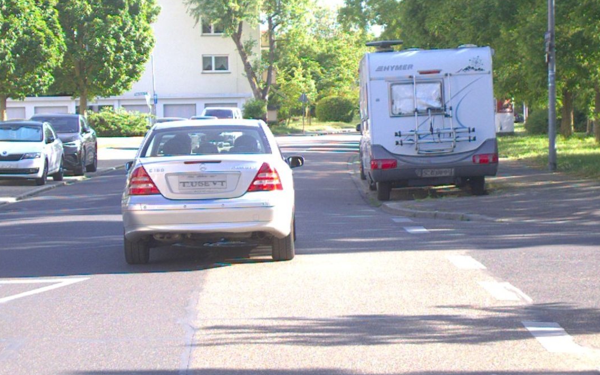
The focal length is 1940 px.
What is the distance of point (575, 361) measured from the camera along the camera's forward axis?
40.6 feet

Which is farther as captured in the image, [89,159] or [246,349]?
[89,159]

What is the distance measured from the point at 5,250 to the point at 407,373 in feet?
36.4

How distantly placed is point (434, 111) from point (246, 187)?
1641 cm

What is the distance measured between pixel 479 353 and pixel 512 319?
1682 millimetres

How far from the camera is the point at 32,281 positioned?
58.3 ft

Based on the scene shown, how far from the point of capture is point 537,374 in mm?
11779

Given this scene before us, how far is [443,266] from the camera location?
739 inches

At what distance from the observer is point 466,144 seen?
34.1 meters

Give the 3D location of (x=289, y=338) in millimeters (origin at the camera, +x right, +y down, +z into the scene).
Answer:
(-74, 1012, 13123)

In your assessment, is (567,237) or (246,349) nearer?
(246,349)

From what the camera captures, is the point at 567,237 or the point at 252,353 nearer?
the point at 252,353

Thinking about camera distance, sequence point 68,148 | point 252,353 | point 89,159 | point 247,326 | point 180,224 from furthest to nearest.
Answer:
point 89,159 > point 68,148 > point 180,224 > point 247,326 > point 252,353

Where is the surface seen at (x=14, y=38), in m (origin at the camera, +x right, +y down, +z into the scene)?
(-10.60, -5.50, 71.74)

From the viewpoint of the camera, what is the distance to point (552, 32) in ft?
140

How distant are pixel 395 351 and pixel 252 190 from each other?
547cm

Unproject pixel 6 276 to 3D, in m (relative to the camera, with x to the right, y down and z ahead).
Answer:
(-2.80, 0.85, 18.50)

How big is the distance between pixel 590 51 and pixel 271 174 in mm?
25659

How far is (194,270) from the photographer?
61.8 feet

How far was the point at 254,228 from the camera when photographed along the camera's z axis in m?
18.0

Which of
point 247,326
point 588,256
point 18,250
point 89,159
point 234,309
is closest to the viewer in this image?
point 247,326

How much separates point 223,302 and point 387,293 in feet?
4.69

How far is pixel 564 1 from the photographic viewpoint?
43192 mm
